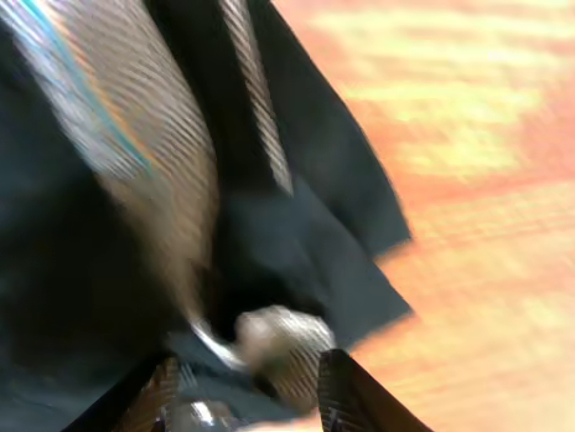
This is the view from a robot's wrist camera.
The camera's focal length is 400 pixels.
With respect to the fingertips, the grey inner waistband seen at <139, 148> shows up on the left side of the frame.
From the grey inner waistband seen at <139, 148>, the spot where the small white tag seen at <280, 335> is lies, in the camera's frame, 5 cm to the right, 6 cm down and 2 cm forward.
